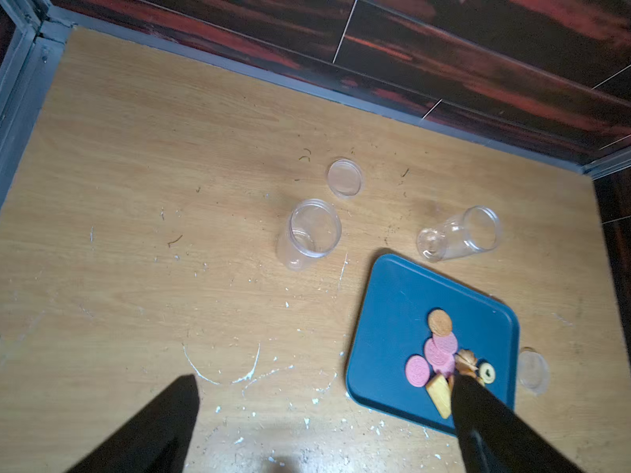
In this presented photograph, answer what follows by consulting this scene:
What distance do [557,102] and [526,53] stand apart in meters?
0.159

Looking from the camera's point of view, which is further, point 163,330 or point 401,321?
point 401,321

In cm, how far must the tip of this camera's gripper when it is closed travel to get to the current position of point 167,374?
32.2

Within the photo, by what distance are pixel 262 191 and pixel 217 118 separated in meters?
0.134

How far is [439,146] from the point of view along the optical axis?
0.550 meters

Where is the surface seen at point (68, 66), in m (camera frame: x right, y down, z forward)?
(-0.356, -0.229, 0.392)

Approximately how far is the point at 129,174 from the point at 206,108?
15.1 centimetres

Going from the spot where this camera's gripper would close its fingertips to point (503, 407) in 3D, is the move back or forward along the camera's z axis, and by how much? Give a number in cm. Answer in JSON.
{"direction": "back", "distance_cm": 1.9}

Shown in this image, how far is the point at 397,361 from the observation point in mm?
412

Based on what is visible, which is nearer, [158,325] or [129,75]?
[158,325]

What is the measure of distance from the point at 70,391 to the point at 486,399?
417 millimetres

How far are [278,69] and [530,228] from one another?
0.593m

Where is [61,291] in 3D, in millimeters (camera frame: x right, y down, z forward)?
(-307, 62, 325)

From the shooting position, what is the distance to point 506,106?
1.664 feet

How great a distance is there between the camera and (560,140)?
0.591 m

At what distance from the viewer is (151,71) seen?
42.4 cm

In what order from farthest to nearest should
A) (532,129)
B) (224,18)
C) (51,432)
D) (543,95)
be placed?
(532,129), (543,95), (224,18), (51,432)

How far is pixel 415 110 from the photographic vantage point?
1.729 feet

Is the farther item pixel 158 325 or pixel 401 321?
pixel 401 321

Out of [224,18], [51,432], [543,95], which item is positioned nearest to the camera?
[51,432]

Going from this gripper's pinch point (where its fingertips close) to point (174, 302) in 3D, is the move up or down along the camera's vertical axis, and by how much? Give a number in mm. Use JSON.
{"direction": "down", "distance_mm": 30}

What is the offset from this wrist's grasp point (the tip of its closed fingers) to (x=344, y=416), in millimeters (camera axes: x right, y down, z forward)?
(40, 190, 281)

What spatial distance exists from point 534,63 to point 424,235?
302mm

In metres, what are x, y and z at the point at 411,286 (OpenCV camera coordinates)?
(0.164, 0.081, 0.449)

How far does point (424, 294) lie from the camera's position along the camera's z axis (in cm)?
45.3

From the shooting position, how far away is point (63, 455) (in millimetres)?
290

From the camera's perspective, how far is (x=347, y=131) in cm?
49.6
